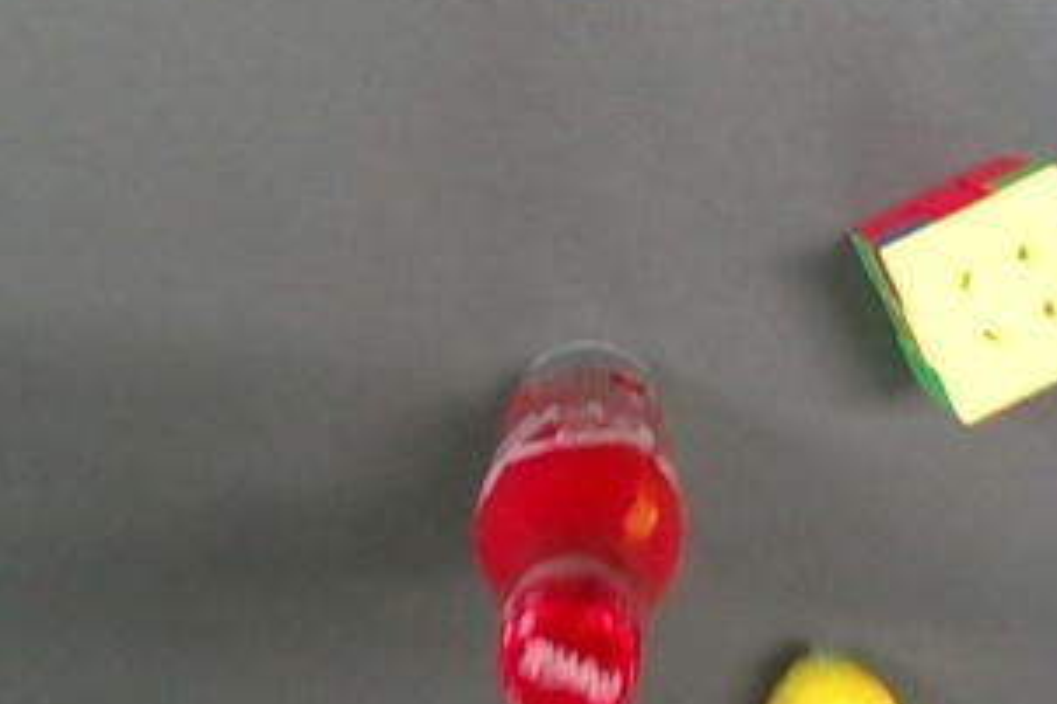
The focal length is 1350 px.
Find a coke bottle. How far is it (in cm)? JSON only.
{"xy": [582, 520], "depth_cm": 28.6}
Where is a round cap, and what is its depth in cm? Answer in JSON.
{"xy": [565, 625], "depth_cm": 25.4}
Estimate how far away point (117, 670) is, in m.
0.42
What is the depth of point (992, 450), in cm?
41.3
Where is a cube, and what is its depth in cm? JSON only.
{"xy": [985, 267], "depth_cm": 36.5}
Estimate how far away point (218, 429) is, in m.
0.41
